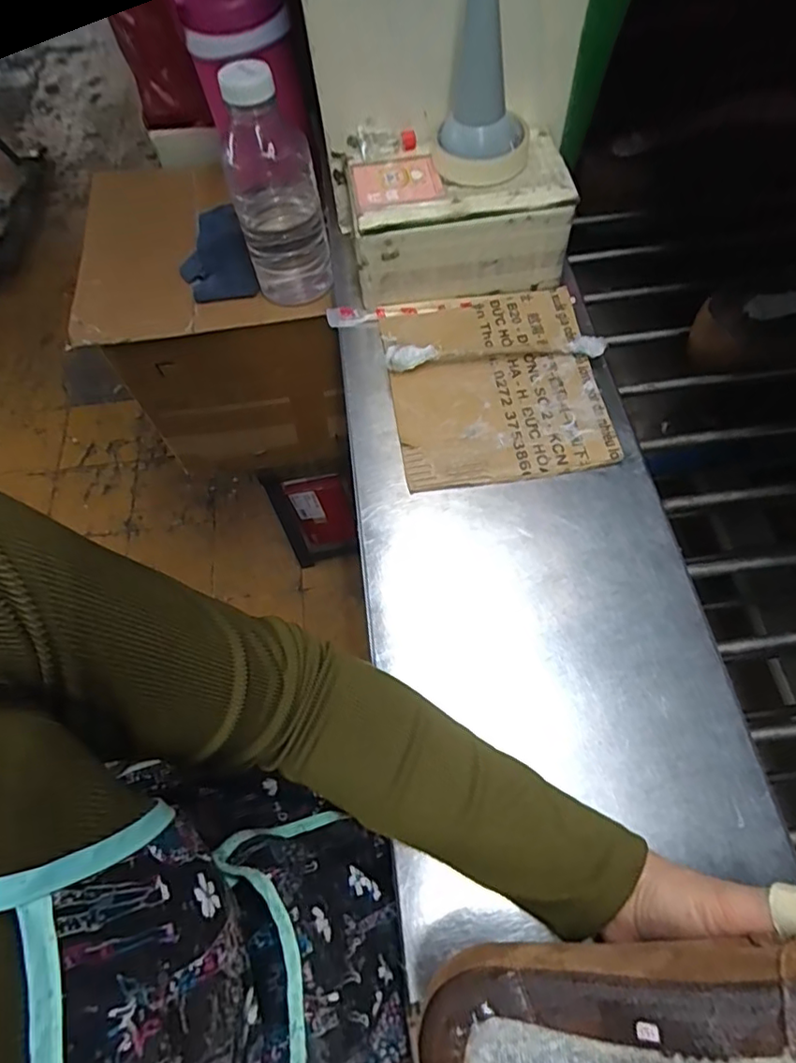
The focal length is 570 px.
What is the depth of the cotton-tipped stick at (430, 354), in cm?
49.9
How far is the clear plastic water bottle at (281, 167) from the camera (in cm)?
59.0
